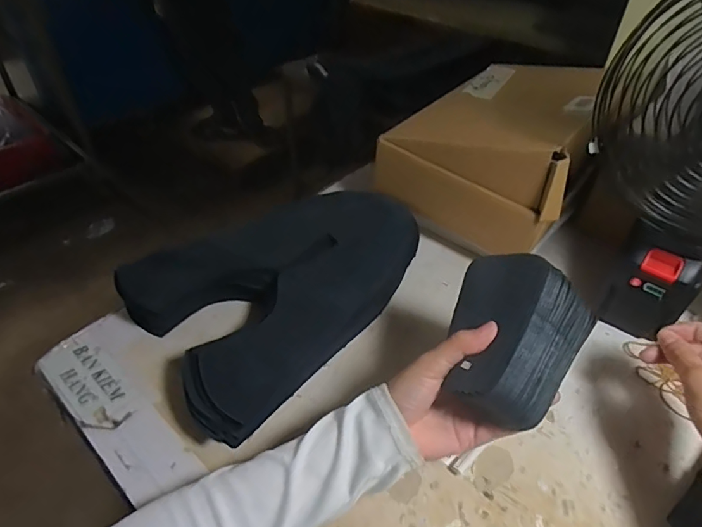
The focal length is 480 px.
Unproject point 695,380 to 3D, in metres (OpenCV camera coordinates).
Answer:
(0.237, 0.081, 0.331)

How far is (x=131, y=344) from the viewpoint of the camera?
489 millimetres

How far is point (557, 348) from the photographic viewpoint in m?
0.33

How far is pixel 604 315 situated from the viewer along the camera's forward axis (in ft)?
1.63

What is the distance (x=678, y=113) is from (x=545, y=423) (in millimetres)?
276

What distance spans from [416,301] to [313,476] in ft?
0.82

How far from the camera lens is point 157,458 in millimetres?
404

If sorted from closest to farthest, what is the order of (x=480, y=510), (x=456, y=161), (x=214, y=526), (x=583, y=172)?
(x=214, y=526) < (x=480, y=510) < (x=456, y=161) < (x=583, y=172)

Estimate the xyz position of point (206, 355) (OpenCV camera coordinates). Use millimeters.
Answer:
(-125, 79, 415)

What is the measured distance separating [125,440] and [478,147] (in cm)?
42.5

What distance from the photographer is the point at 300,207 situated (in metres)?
0.55

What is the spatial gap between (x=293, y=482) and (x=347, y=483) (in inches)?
1.46

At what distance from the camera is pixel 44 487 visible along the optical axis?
4.271 ft

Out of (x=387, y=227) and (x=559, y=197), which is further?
(x=387, y=227)

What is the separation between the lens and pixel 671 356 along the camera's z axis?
0.37 metres

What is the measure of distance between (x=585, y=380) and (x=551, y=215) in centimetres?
16.2

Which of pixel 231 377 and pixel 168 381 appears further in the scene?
pixel 168 381

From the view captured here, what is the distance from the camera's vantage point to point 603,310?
0.50m

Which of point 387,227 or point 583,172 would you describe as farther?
point 583,172

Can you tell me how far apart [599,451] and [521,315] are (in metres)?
0.19

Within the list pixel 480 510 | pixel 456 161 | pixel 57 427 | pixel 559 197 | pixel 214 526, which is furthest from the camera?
pixel 57 427

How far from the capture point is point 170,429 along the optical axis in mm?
422

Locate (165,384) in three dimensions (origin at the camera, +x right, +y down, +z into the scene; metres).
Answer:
(-0.175, 0.115, 0.454)
